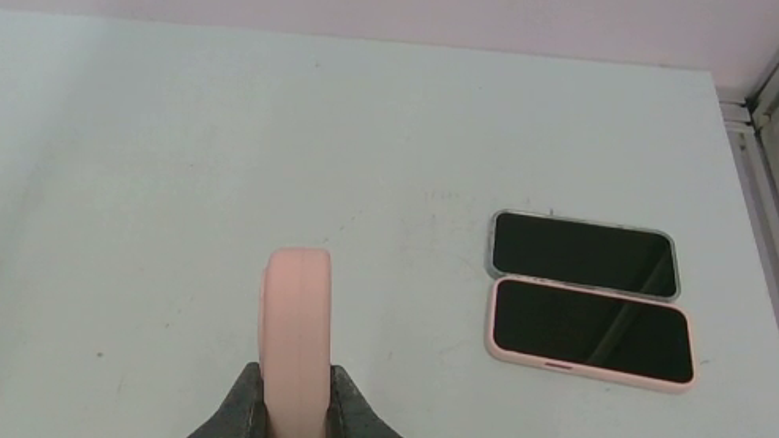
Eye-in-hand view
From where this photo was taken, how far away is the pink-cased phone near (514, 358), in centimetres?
46.4 cm, roughly.
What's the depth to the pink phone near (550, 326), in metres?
Somewhere near 0.475 m.
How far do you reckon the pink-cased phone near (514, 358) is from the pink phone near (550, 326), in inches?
1.6 in or so.
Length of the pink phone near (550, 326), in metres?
It's 0.149 m long.
